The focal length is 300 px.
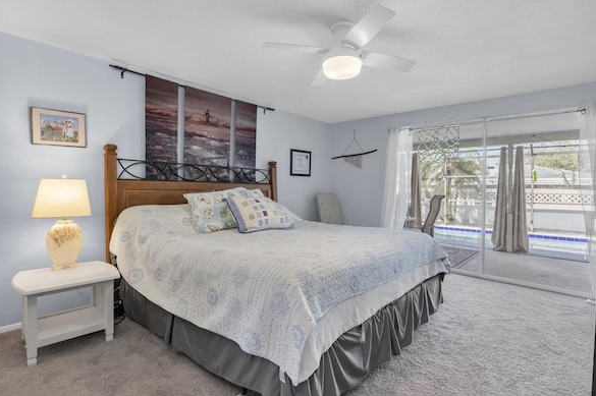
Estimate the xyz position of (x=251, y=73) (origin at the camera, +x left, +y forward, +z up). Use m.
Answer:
(0.50, 3.09, 1.31)

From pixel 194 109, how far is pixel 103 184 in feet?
4.20

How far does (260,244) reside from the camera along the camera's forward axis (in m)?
2.13

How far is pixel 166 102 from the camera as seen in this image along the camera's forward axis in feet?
10.4

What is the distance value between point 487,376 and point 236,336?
159 centimetres

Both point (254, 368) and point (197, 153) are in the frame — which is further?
point (197, 153)

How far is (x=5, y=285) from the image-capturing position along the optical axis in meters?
2.28

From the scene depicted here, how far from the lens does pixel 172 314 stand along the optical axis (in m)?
2.01

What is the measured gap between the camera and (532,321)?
2.76m

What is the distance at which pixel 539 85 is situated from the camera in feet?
11.2

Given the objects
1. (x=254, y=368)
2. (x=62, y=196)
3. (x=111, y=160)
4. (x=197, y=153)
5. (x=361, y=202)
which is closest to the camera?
(x=254, y=368)

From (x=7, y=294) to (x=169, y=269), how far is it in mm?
1500

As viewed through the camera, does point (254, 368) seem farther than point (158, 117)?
No

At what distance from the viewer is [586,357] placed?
217 centimetres

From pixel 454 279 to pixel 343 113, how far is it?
288 cm

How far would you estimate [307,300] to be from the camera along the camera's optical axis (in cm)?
137

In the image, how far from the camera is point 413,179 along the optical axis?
4668mm

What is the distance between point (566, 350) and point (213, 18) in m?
3.51

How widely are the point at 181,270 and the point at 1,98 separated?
6.61 feet

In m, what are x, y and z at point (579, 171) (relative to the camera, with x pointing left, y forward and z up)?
(-3.11, 3.40, 0.30)

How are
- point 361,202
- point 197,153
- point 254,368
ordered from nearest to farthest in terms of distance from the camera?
1. point 254,368
2. point 197,153
3. point 361,202

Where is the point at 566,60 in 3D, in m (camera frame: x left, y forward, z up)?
(-2.46, 2.77, 1.26)
